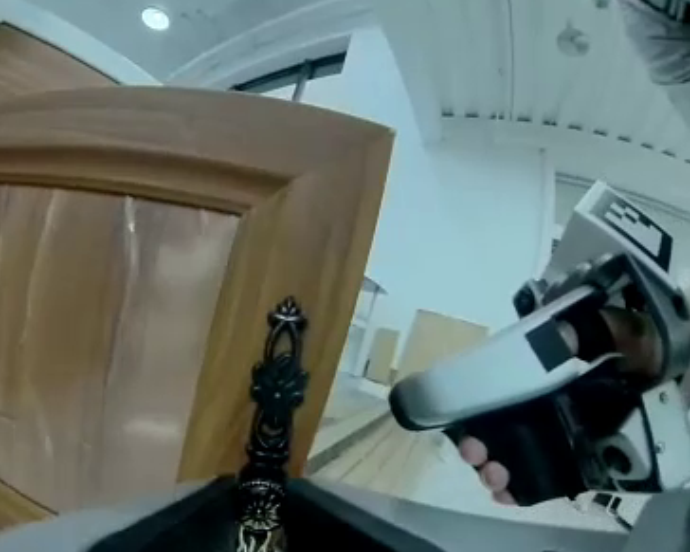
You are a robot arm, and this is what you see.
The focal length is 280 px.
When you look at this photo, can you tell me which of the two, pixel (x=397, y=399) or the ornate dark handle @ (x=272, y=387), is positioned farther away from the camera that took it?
pixel (x=397, y=399)

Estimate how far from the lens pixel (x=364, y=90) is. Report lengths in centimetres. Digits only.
349

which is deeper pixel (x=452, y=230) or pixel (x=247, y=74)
pixel (x=247, y=74)

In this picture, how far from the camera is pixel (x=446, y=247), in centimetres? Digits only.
266

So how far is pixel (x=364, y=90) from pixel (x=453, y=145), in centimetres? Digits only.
139

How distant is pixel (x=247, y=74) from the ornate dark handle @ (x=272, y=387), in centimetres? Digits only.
625

